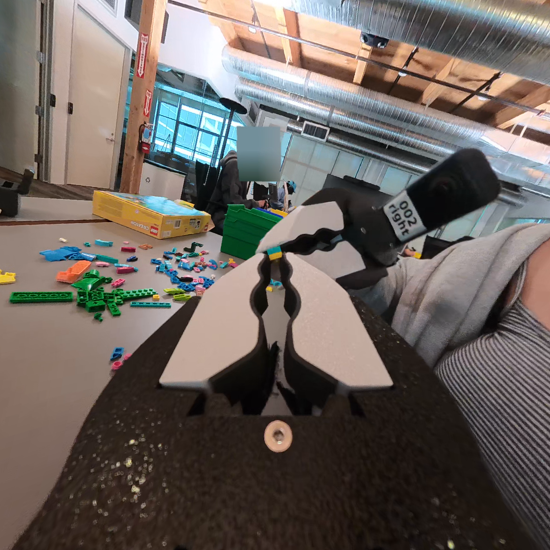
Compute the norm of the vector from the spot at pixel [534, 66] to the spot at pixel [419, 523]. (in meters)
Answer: 3.492
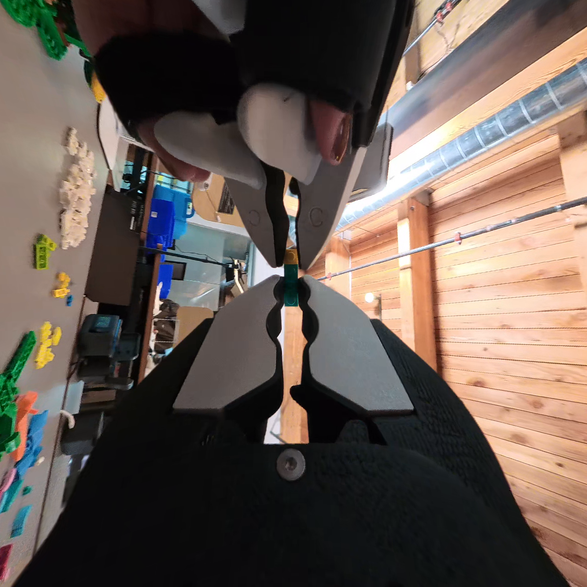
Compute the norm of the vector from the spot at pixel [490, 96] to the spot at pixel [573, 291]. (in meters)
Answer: 1.599
